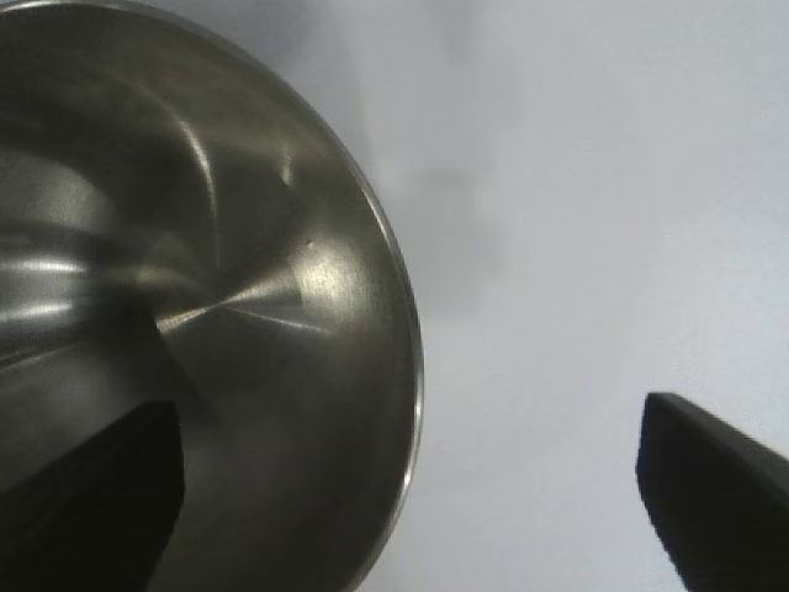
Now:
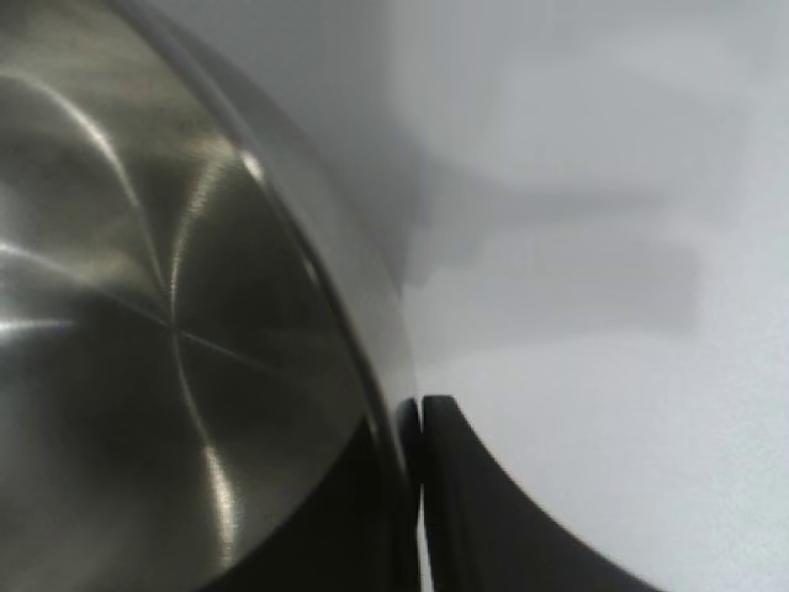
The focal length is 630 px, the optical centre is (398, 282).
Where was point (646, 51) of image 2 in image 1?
[374, 97]
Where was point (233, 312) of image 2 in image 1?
[144, 283]
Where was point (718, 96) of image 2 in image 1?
[417, 116]
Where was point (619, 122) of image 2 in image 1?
[367, 139]
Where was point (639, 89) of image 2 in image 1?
[374, 118]
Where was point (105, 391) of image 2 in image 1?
[65, 348]
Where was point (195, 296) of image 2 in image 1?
[118, 277]
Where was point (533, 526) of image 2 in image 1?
on the gripper
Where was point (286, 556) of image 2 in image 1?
on the gripper
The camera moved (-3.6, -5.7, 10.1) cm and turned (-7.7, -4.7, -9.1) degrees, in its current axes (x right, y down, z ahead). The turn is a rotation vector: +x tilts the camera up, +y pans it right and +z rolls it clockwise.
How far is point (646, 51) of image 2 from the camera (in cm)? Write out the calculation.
Same point in image 1: (374, 97)
Lens distortion: small
Corrected for the turn = (374, 97) rotated by (7.7, 4.7, 9.1) degrees = (464, 3)
Shift in x = 464 - 646 = -182 px
Pixels from centre = 464 - 398 = 66 px
Depth = (focal length · move right - pixels from centre · move ahead) / shift = (630 · (-3.6) - 66 · 10.1) / (-182) = (-2268 - 666.6) / (-182) = -2934.6 / (-182) = 16.1 cm
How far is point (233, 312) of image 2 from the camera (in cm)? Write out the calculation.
Same point in image 1: (144, 283)
Lens distortion: small
Corrected for the turn = (144, 283) rotated by (7.7, 4.7, 9.1) degrees = (209, 164)
Shift in y = 164 - 312 = -148 px
Pixels from centre = 164 - 282 = -118 px
Depth = (focal length · move down - pixels from centre · move ahead) / shift = (630 · (-5.7) - (-118) · 10.1) / (-148) = (-3591 - (-1191.8)) / (-148) = -2399.2 / (-148) = 16.2 cm
